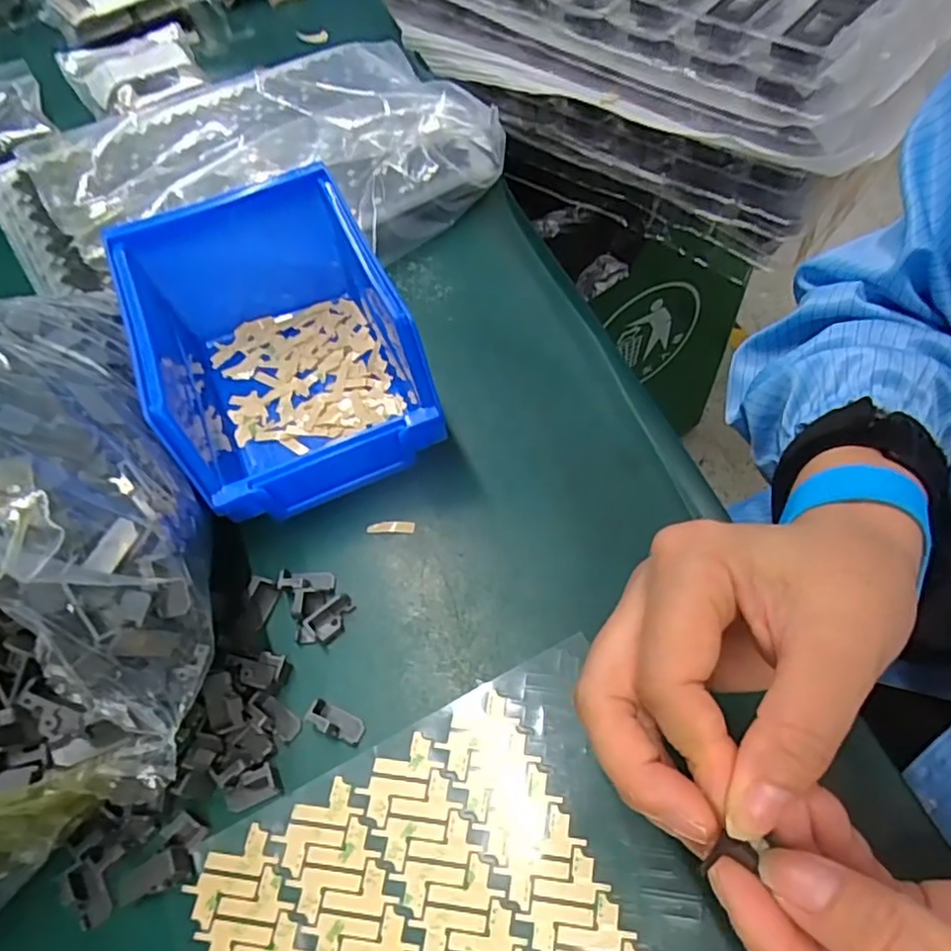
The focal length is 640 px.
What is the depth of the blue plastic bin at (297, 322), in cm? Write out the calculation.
Endpoints: (226, 194), (322, 505)
Physical size ≈ 15.0 cm
Size in the image = √((322 - 226)² + (505 - 194)²) = 325 px
Distance from the camera = focal length · physical size / size in the image = 640 · 15.0 / 325 = 29.5 cm
